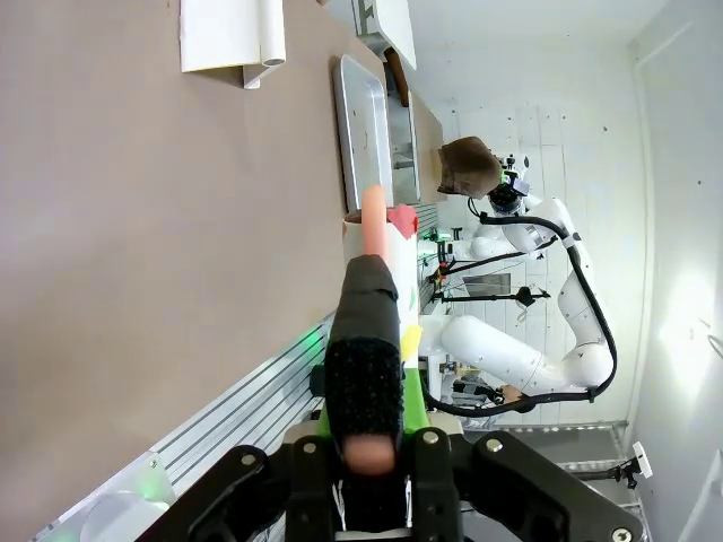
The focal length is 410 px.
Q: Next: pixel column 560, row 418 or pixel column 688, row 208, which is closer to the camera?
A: That would be pixel column 688, row 208.
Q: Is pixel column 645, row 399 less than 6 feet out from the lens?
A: no
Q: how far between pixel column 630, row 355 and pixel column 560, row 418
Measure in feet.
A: My estimate is 3.4 feet.
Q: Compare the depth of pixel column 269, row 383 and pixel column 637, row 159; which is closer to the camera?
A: Looks like pixel column 269, row 383.
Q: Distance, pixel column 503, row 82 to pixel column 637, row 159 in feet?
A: Estimated: 5.0 feet.
